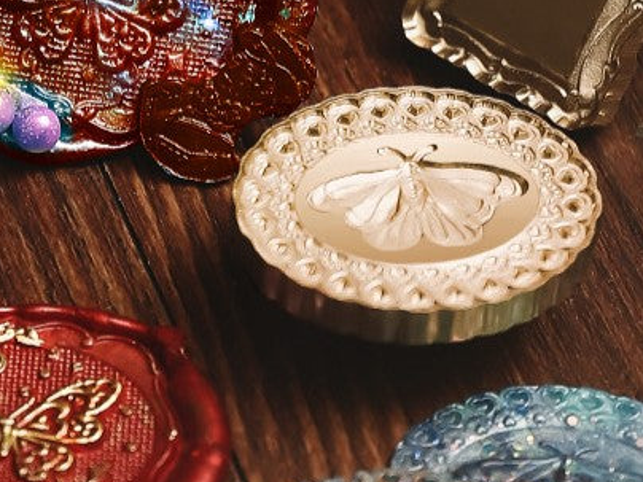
> please estimate depth for the point at x=69, y=330
(in inches)
The depth of the point at x=69, y=330 is 11.0 inches.
> please estimate depth for the cream oval wax seal located at x=417, y=213
(in inches)
The depth of the cream oval wax seal located at x=417, y=213 is 10.9 inches.
> please estimate depth for the point at x=303, y=202
(in inches)
The depth of the point at x=303, y=202 is 11.0 inches.
> please estimate depth for the point at x=102, y=202
(in inches)
The depth of the point at x=102, y=202 is 11.5 inches.
> please estimate depth for the point at x=70, y=385
(in inches)
The depth of the point at x=70, y=385 is 10.8 inches.
> Estimate the real-world distance between the point at x=102, y=202 and the point at x=70, y=385. (in inches)
The distance of the point at x=102, y=202 from the point at x=70, y=385 is about 0.9 inches.
